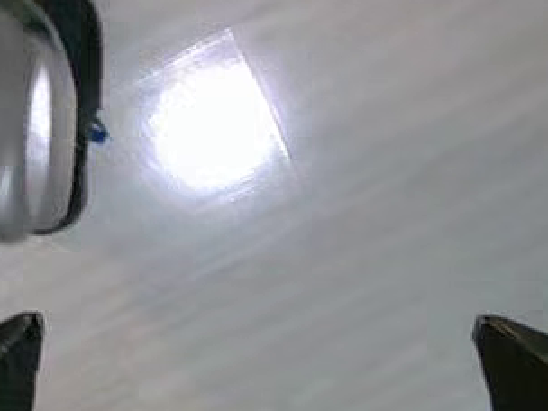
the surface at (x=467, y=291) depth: 62.9 cm
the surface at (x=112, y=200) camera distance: 56.4 cm
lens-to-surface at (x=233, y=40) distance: 54.3 cm
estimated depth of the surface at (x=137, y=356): 60.2 cm
